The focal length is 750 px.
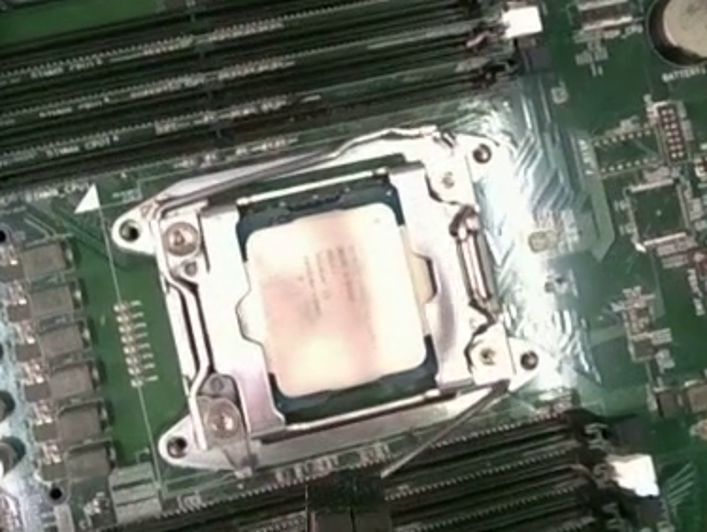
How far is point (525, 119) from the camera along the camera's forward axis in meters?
0.203

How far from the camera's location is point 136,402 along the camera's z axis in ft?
0.616

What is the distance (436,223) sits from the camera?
193mm

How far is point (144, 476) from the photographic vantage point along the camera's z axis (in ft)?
0.617

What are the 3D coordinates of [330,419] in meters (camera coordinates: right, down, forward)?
(-0.006, 0.038, 0.191)

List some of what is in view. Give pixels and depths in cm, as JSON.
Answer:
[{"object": "cpu cover", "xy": [447, 257], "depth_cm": 19.4}, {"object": "motherboard", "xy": [683, 216], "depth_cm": 21.1}]

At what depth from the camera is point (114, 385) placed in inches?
7.35

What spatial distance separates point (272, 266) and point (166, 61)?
0.059m

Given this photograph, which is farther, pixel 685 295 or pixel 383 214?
pixel 685 295

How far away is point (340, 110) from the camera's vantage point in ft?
0.631

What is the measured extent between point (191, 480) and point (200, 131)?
0.289 feet

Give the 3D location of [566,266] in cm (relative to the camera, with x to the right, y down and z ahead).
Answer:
(5.7, 0.0, 20.5)

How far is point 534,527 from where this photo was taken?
0.200m

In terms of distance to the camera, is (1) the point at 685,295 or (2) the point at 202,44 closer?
(2) the point at 202,44

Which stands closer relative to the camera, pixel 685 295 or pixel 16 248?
pixel 16 248

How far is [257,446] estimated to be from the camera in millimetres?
191

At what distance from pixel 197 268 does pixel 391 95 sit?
67 millimetres
